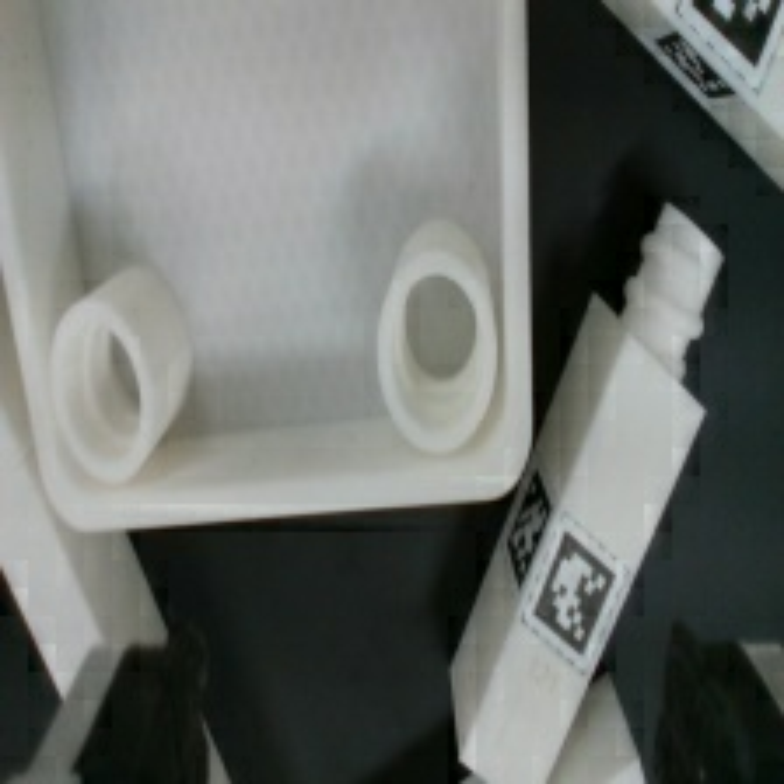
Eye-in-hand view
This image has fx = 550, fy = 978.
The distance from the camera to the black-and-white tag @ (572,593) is 18.5 cm.
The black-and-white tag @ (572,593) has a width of 2.9 cm.
